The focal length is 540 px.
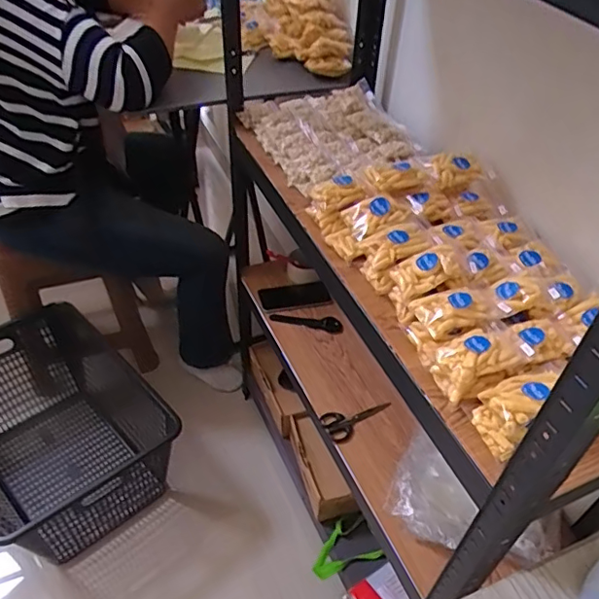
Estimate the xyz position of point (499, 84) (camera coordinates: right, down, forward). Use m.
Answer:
(0.380, -0.402, 1.058)

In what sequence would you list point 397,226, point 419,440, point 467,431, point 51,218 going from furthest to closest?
1. point 51,218
2. point 419,440
3. point 397,226
4. point 467,431

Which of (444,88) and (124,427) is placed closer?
(444,88)

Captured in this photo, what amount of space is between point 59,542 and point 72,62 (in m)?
1.072

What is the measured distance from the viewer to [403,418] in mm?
1058

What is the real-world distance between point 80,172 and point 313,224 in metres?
0.691

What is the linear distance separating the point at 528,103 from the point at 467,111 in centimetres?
11.5

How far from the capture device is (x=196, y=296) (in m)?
1.603

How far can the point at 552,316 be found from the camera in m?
0.687

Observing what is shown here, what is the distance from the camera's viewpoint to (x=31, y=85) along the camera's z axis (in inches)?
45.85

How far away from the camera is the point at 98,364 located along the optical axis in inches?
67.38

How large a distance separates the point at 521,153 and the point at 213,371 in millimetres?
1140

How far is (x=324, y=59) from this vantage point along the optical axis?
1253 millimetres

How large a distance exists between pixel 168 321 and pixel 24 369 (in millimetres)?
562

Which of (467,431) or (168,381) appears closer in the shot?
(467,431)

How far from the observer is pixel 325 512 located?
1239mm

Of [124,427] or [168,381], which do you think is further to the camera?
[168,381]

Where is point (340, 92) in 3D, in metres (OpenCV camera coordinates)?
(0.090, -0.425, 1.189)

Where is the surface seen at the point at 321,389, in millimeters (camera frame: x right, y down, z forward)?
(47, 191, 1120)

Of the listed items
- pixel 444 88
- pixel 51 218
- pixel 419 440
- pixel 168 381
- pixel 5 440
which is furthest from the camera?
pixel 168 381

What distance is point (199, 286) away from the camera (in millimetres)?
1588

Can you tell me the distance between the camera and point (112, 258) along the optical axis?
1.495m

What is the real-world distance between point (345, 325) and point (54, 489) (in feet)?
3.302
